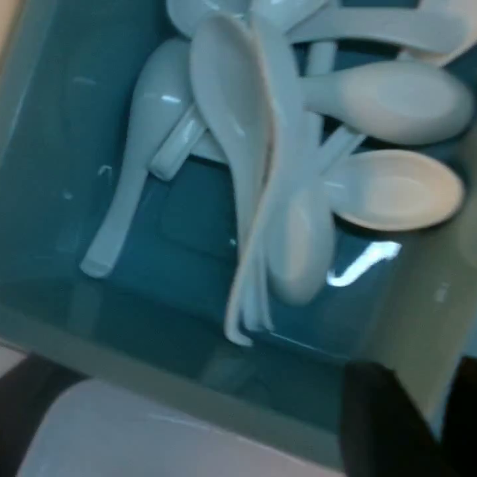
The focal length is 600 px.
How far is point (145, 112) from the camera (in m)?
0.311
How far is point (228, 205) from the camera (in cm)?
32.2
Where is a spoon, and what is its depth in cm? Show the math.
Pixel: (163, 77)
Edges: (90, 276), (184, 41)
Size in the image = sqrt((184 - 90)^2 + (276 - 41)^2) = 253 px
Physical size ≈ 13.3 cm
Distance from the camera = focal length * physical size / size in the image = 600 * 13.3 / 253 = 31.5 cm
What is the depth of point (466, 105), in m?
0.284
